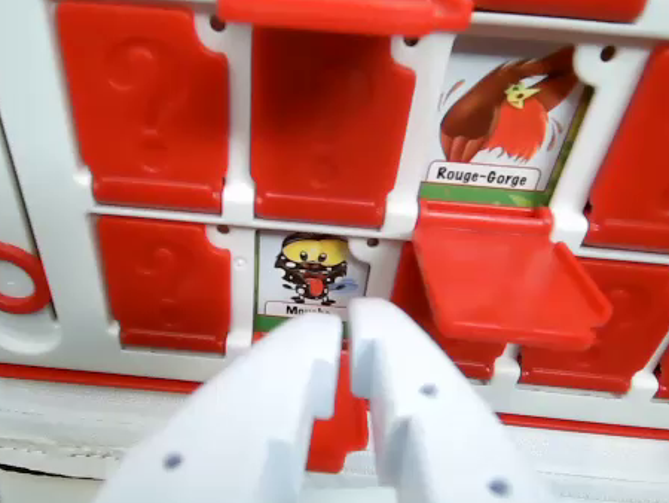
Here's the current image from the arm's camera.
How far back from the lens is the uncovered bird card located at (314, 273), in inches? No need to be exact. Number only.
5
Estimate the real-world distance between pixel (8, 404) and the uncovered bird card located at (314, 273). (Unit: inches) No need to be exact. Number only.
4
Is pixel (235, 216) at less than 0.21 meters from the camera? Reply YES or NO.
YES.
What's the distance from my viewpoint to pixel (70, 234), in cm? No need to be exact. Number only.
10
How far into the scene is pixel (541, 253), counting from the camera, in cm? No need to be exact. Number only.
10
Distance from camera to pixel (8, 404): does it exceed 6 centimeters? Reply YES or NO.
YES.
